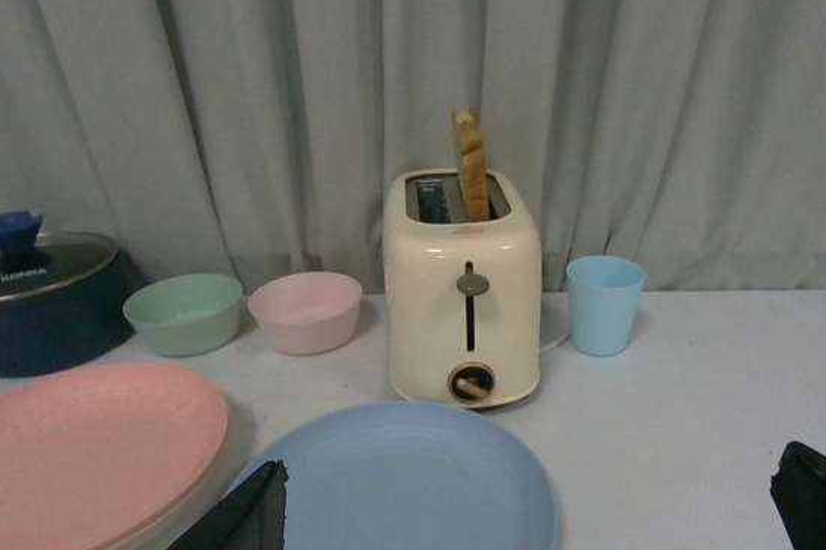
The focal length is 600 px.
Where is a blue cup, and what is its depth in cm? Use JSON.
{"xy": [618, 281], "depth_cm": 62.9}
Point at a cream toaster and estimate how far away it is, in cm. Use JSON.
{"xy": [461, 278], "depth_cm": 45.6}
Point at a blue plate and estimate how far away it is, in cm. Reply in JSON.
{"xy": [421, 511], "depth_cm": 43.3}
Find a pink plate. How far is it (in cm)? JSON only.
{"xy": [89, 454], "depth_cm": 49.4}
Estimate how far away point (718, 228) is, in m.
0.69
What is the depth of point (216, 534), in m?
0.08
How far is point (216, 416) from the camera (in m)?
0.51
